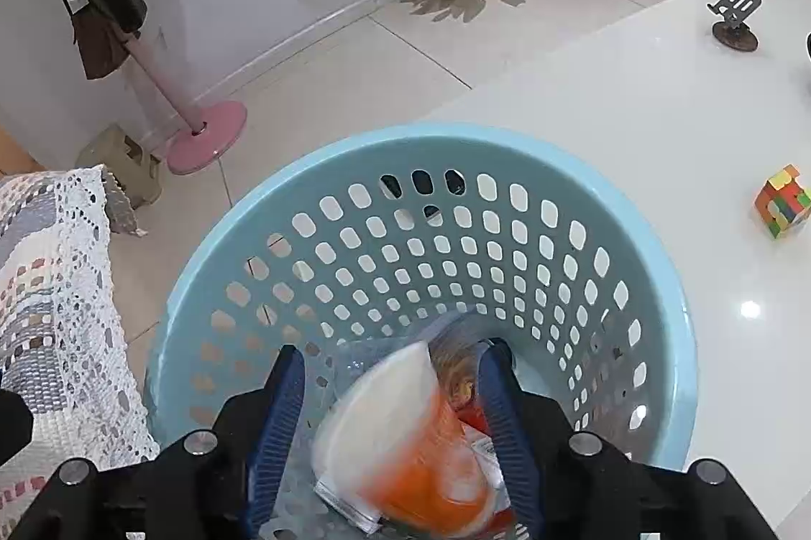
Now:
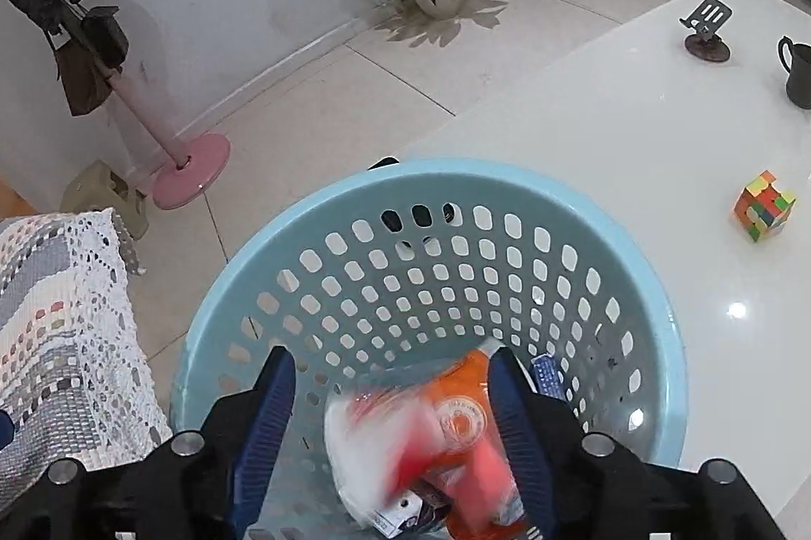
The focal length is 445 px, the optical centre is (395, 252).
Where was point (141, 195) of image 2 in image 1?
[155, 160]
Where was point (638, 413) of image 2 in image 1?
[641, 408]
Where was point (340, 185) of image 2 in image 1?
[337, 146]
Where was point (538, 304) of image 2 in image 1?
[543, 284]
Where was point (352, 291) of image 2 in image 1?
[348, 259]
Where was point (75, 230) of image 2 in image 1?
[63, 187]
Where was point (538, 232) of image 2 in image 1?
[546, 205]
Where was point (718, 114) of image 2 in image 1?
[743, 104]
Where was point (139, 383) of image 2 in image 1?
[112, 344]
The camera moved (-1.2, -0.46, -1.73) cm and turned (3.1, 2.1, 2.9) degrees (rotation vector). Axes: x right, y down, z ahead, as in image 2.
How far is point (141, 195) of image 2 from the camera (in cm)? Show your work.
Same point in image 1: (155, 160)
Lens distortion: too large to triangulate
Depth by eye ≈ 157.4 cm
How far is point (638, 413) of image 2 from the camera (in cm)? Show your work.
Same point in image 1: (641, 408)
Lens distortion: too large to triangulate
Depth by eye ≈ 17.4 cm
